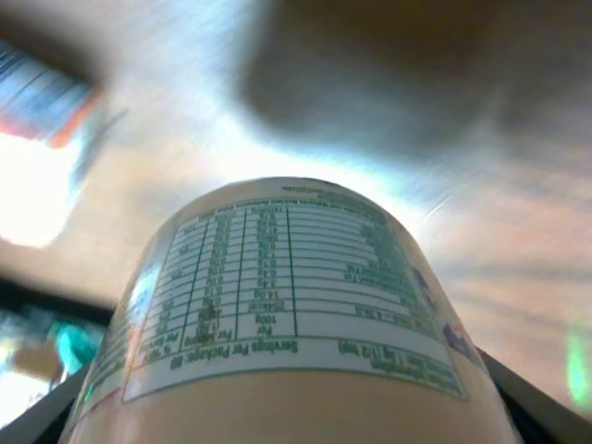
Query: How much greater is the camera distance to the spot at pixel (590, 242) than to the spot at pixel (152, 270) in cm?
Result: 4.5 cm.
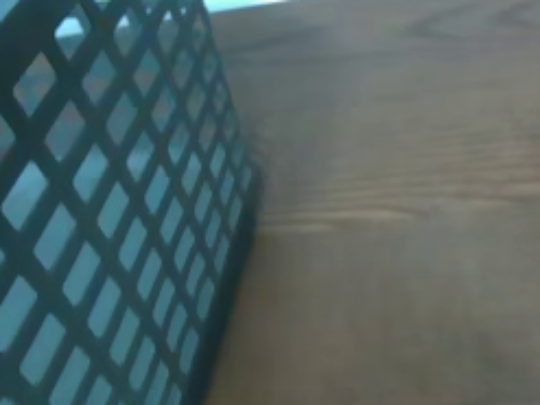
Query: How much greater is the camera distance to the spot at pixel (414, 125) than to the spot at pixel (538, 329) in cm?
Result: 17.2 cm.
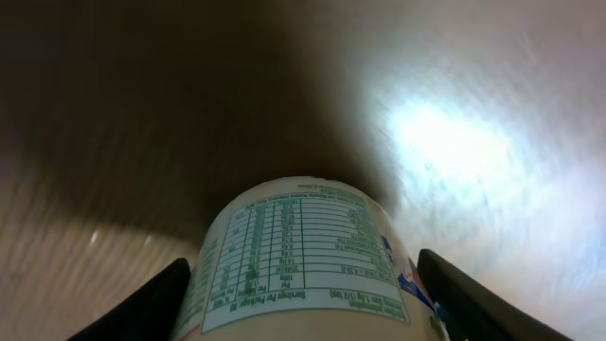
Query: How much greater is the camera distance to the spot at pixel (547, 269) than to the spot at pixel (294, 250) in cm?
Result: 5.8 cm.
